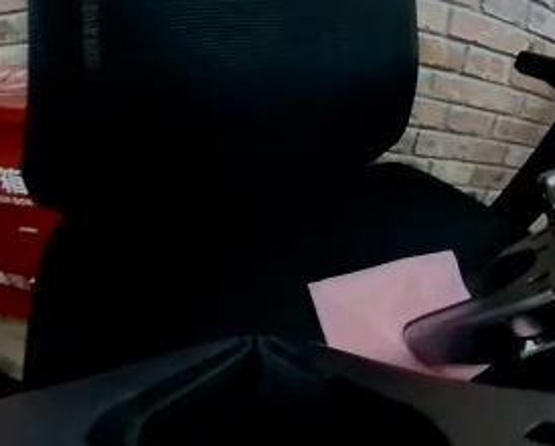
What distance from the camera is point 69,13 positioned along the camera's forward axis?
0.185 m

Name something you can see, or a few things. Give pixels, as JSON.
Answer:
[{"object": "cloth", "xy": [395, 296]}]

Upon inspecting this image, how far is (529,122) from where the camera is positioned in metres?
0.561

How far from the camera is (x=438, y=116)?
54.9 centimetres

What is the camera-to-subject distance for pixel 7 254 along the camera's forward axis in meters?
0.452

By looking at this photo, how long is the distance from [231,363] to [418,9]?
588 millimetres

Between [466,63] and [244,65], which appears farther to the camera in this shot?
[466,63]

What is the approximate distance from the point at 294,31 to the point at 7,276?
0.684 metres

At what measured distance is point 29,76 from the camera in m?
0.178

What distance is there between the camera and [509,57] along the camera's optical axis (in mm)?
477

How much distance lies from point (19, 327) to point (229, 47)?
775mm

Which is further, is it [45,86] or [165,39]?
[165,39]

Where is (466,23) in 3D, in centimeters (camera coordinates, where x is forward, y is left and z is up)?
(44.1, -35.3, 35.0)

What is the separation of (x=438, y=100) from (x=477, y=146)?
6.05 inches

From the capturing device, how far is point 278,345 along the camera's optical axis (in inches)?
4.04

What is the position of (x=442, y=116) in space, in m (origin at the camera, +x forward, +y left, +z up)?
(0.549, -0.332, 0.204)

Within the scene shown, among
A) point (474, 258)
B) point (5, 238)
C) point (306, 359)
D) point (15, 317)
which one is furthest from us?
point (15, 317)

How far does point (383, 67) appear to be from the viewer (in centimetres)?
34.7
